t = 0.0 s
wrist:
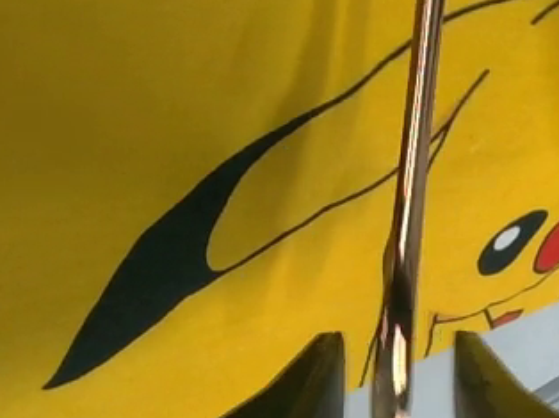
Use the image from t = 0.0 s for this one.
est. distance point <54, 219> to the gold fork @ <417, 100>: 0.063 meters.
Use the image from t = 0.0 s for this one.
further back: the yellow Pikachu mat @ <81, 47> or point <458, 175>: Point <458, 175>.
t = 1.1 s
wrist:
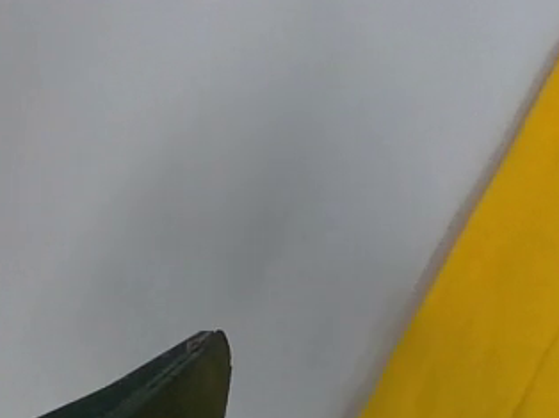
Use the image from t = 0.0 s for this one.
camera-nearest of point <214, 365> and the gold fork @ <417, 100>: The gold fork @ <417, 100>.
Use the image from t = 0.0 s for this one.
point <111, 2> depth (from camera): 0.098 meters.
